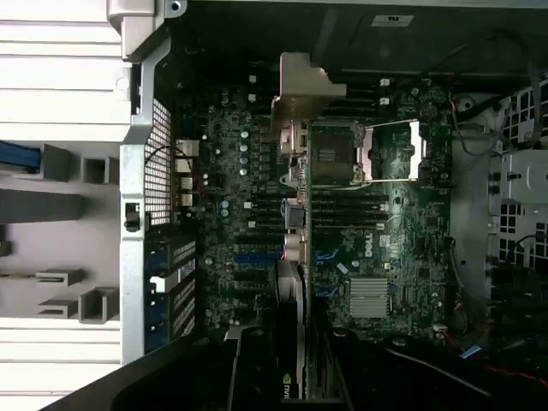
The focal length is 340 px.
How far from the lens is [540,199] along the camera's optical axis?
0.989ft

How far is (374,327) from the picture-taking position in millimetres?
380

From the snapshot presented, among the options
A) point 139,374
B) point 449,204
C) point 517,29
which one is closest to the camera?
point 139,374

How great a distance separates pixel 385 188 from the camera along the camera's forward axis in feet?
1.24

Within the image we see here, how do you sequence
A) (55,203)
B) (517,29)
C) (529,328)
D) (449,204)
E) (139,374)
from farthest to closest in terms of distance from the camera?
(449,204) → (55,203) → (529,328) → (517,29) → (139,374)

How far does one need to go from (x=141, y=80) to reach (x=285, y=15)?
4.76 inches

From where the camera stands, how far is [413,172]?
332 mm

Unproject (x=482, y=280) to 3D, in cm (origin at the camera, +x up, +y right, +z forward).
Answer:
(-8.4, 24.8, 39.6)

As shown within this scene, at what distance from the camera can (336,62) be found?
35.4 centimetres

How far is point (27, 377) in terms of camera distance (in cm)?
39.9

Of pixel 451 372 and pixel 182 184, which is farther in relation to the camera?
pixel 182 184

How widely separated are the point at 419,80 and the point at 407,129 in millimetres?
57

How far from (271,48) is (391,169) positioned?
0.18 m

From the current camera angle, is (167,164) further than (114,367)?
No

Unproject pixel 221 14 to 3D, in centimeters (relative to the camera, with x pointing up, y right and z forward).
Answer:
(14.9, -4.0, 25.5)

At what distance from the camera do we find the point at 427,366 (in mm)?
89

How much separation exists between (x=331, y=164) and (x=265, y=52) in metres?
0.14

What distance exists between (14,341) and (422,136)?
0.52 metres

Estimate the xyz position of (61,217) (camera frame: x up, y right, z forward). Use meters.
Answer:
(-0.009, -0.227, 0.358)

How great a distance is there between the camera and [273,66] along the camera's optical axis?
0.37 metres

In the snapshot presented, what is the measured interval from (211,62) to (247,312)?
0.898 ft

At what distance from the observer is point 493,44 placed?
29.9 cm

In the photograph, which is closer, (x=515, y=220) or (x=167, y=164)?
(x=167, y=164)
